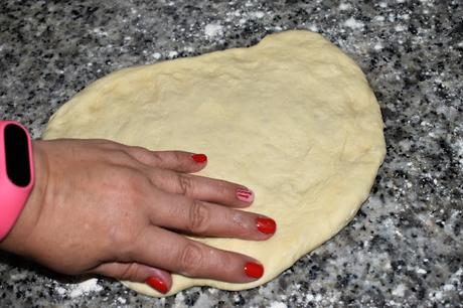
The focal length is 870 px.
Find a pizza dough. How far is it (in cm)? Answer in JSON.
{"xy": [252, 134], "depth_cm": 62.3}
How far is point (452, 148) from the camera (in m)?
0.626
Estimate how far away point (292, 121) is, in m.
0.628
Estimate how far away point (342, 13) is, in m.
0.711
